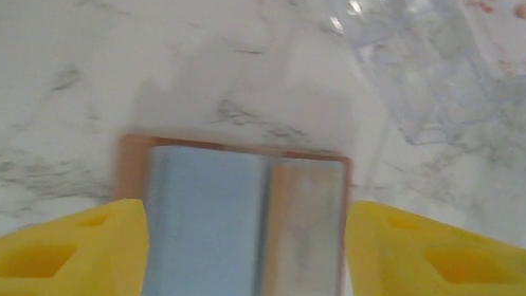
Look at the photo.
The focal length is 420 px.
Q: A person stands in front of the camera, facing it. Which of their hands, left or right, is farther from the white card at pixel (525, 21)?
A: Right
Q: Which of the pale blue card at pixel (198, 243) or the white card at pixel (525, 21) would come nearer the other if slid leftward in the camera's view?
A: The white card
